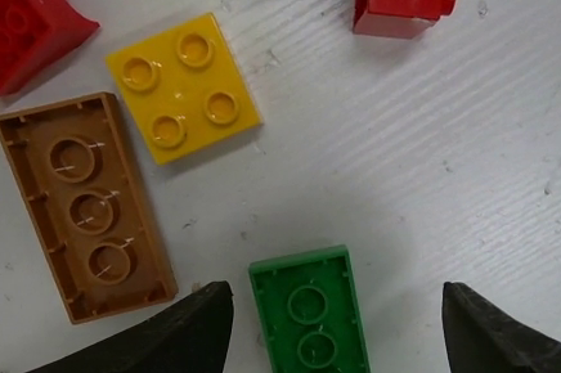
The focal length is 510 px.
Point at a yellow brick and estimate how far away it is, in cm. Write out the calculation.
Pixel: (185, 93)
Endpoints: (159, 35), (208, 146)
Span in pixels = √((208 − 159)² + (146 − 35)²) = 121 px
True span ≈ 3.1 cm
Distance from the camera = focal length × true span ÷ span in pixels = 510 × 3.1 ÷ 121 = 13.1 cm
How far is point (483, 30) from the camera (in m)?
0.158
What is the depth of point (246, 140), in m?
0.158
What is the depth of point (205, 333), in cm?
12.5
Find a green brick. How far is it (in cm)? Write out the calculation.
Pixel: (305, 290)
Endpoints: (269, 354), (361, 334)
Span in pixels = √((361 − 269)² + (354 − 334)²) = 94 px
True span ≈ 3.1 cm
Distance from the camera = focal length × true span ÷ span in pixels = 510 × 3.1 ÷ 94 = 16.8 cm
